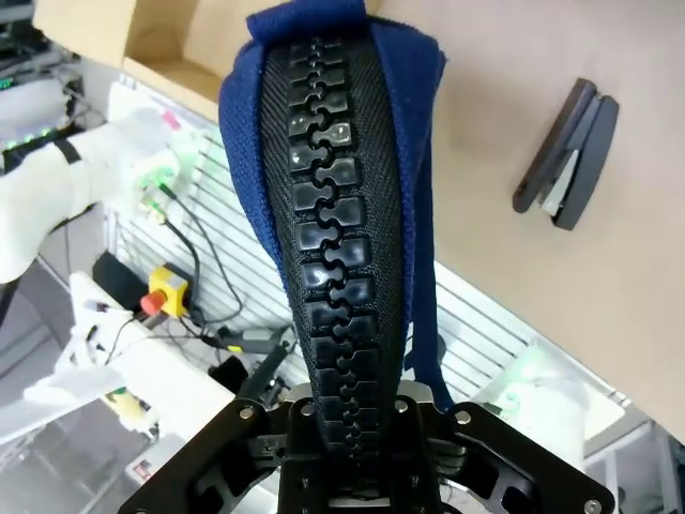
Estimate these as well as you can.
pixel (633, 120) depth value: 23.1 cm
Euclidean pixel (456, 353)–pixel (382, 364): 54.6 cm
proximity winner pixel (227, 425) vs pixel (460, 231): pixel (227, 425)
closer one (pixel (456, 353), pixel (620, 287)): pixel (620, 287)
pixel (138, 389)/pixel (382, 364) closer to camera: pixel (382, 364)
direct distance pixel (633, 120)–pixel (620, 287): 15.4 cm
